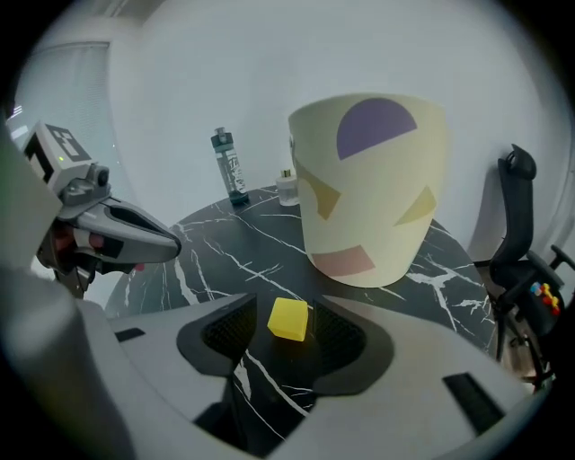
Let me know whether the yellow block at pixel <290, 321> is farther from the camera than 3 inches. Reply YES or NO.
YES

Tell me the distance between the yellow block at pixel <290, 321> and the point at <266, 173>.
Approx. 25.8 inches

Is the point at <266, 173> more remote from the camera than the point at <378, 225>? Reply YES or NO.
YES

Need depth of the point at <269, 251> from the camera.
Approx. 9.2 inches

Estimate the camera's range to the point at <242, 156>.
Approx. 24.4 inches

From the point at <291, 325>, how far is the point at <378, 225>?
Approx. 4.4 inches

